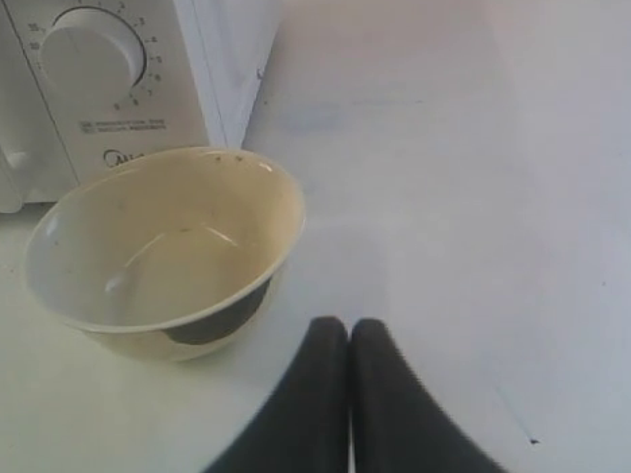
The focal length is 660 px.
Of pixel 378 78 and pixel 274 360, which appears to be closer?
pixel 274 360

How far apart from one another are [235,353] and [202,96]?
5.30 inches

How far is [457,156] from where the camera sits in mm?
415

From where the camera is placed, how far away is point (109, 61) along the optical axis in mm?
310

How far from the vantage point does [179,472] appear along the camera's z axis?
271mm

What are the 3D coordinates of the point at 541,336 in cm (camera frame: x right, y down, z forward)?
(10.2, 4.5, 30.1)

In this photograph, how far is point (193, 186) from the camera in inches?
14.04

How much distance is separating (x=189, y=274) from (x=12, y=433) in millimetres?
104

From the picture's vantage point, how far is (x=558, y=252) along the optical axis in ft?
1.117

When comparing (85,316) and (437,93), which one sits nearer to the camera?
(85,316)

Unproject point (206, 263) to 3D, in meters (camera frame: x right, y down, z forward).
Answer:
(-0.057, 0.014, 0.353)

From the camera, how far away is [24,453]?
0.285m

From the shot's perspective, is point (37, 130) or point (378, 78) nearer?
point (37, 130)

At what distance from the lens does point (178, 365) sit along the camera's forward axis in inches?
12.23

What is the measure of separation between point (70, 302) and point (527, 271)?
0.218m

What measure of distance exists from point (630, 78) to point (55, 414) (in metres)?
0.422

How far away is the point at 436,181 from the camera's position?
39.8cm

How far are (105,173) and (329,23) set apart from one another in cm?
32.4

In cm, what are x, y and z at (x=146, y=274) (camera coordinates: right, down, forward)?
(-8.7, 1.9, 35.1)

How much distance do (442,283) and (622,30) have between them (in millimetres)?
330

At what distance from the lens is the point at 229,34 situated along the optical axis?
408 mm
